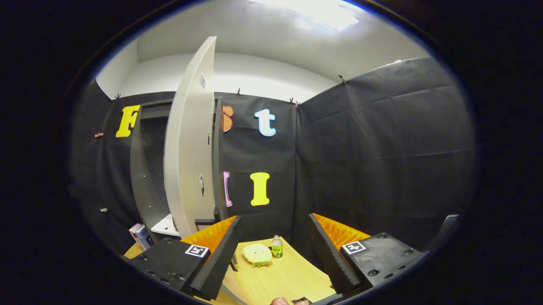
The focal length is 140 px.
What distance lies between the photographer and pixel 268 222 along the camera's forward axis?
96.2 cm

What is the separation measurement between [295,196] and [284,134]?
571mm

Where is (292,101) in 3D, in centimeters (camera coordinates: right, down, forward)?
(15.9, -58.7, 116.6)

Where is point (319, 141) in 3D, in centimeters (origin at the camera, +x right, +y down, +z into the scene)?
(30.1, -12.7, 90.8)

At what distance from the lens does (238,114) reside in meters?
0.938

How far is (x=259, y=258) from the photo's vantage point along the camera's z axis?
0.519 m

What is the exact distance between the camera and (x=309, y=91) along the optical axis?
1434mm

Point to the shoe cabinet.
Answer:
(146, 169)

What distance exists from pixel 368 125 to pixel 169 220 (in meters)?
1.139

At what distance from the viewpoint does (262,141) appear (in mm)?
1000

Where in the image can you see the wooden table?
(288, 275)

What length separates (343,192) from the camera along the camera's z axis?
2.323 feet

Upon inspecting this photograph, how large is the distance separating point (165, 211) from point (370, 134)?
3.882ft

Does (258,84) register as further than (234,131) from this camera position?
Yes

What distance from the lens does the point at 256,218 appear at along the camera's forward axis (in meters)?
0.928

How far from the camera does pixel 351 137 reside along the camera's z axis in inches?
26.75

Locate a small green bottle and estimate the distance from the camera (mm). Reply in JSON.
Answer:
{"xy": [277, 247], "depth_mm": 577}

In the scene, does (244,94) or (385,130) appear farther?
(244,94)

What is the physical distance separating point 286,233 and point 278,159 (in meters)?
0.727

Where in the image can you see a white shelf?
(166,226)

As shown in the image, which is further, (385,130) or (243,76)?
(243,76)
